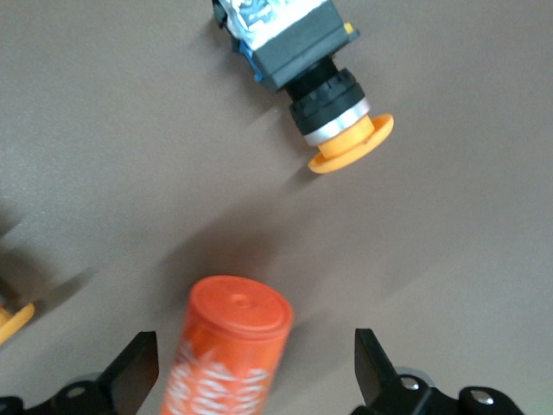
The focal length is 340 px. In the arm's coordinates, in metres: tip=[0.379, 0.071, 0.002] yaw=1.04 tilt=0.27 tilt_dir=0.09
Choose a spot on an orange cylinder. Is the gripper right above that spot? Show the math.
Orange cylinder: at (237, 328)
Where the gripper would land: (258, 338)
Gap right in the image: about -0.011 m
Gap up in the image: about 0.030 m
Image right, in the arm's axes = (cos(yaw), sin(yaw)) = (cos(1.04), sin(1.04)) = (0.506, 0.862)
Image up, in the arm's axes = (-sin(yaw), cos(yaw)) = (-0.862, 0.506)
Move = gap right * image right + gap up * image up = -0.011 * (0.506, 0.862) + 0.030 * (-0.862, 0.506) = (-0.031, 0.006) m
Target = tip + move = (0.379, 0.071) + (-0.031, 0.006) = (0.348, 0.077) m
Distance to move = sqrt((-0.031)^2 + 0.006^2) = 0.032 m
Lined up (within 0.02 m)? 0.032 >= 0.02, so no
